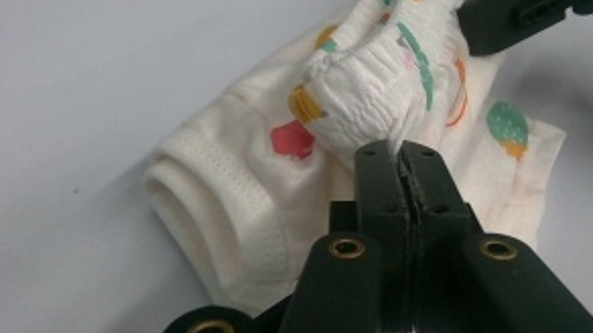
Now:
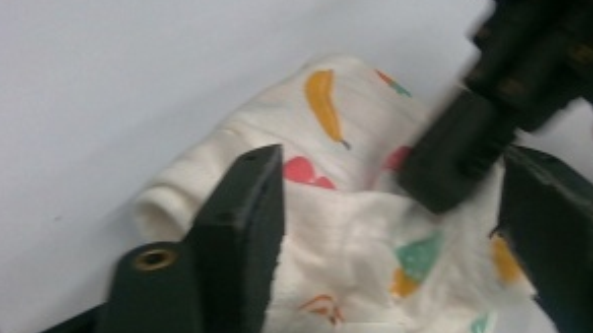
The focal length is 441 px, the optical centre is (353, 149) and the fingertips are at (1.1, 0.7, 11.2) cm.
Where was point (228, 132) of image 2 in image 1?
[234, 98]
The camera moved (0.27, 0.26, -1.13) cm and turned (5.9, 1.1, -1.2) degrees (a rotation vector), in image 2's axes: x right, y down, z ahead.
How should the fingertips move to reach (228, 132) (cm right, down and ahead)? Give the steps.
In image 1: (234, 98)
Lens distortion: small
Without the rotation = (234, 98) rotated by (-5.9, -1.1, 1.2) degrees = (226, 141)
Shift in y = 141 - 132 = 9 px, too small to triangulate
Depth by eye ≈ 14.6 cm
Right of the camera = (x - centre x) × depth / focal length = (228 - 353) × 14.6 / 441 = -4.1 cm
Down from the camera = (y - centre y) × depth / focal length = (132 - 149) × 14.6 / 441 = -0.6 cm
Offset = (right, down, depth) - fingertips = (-4.1, -0.6, 14.6) - (1.1, 0.7, 11.2) = (-5.2, -1.3, 3.4) cm
If I closed now, would that point be between the fingertips? no
